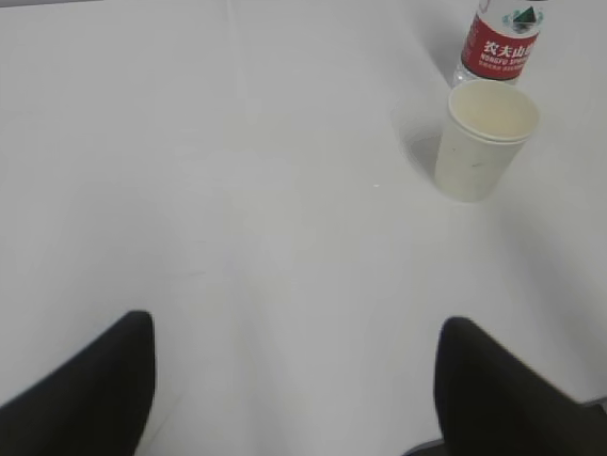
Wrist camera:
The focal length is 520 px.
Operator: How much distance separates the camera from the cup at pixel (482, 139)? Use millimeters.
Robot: It's 397 millimeters away.
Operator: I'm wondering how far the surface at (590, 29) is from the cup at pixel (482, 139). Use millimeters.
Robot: I get 376 millimeters.
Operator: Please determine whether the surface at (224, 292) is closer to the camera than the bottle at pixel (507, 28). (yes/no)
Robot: yes
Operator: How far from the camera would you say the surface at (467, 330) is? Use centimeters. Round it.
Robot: The surface at (467, 330) sits about 11 centimeters away.
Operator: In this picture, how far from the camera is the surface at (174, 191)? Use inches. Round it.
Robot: The depth is 18 inches.
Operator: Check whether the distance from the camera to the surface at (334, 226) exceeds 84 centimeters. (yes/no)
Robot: no
